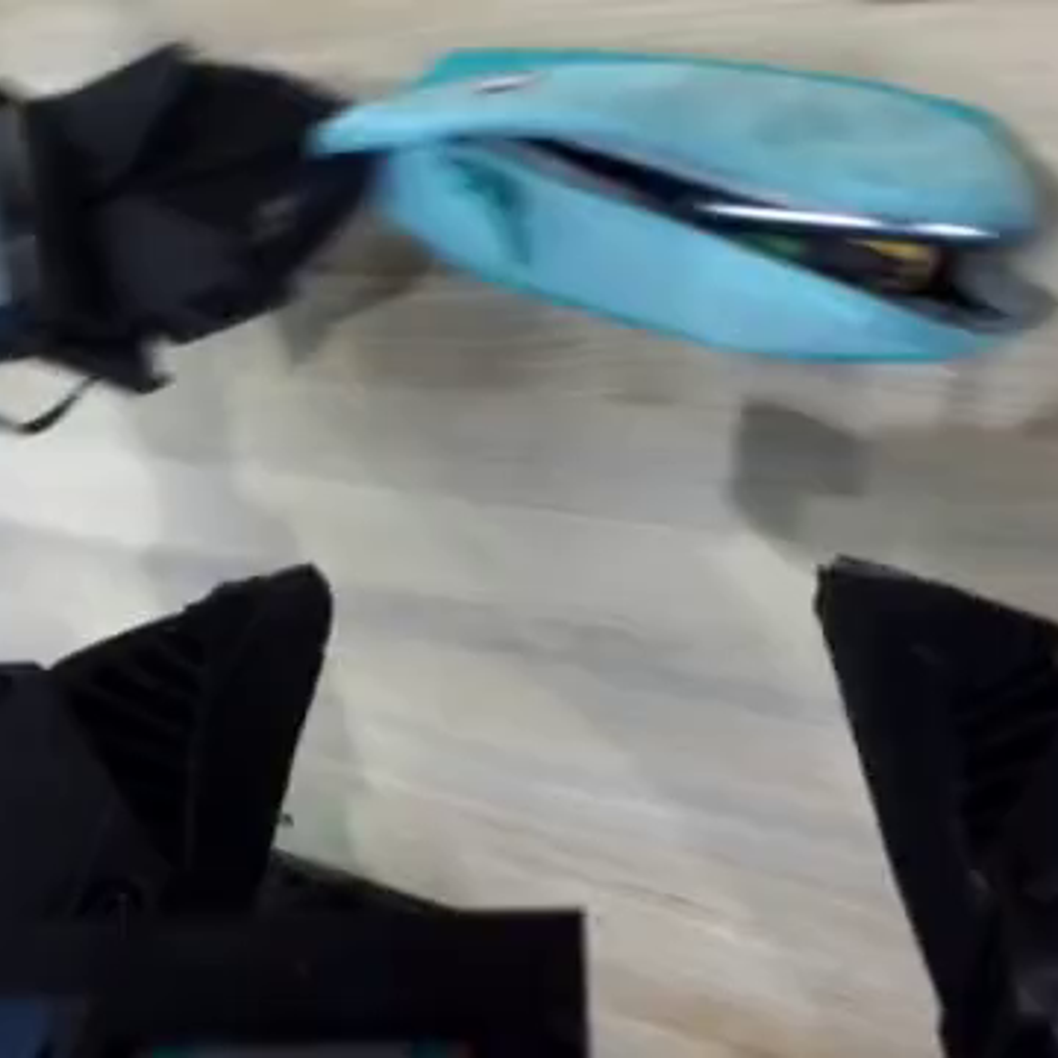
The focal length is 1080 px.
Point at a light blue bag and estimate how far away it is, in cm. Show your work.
Position in the image: (515, 133)
Edge pixels: (665, 331), (702, 60)
Span in the image = √((702 − 665)² + (331 − 60)²) = 274 px
Physical span ≈ 8.1 cm
Distance from the camera = focal length × physical span / span in the image = 1080 × 8.1 / 274 = 31.9 cm
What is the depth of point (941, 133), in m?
0.290
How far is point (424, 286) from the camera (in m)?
0.439
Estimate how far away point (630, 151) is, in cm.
29.0
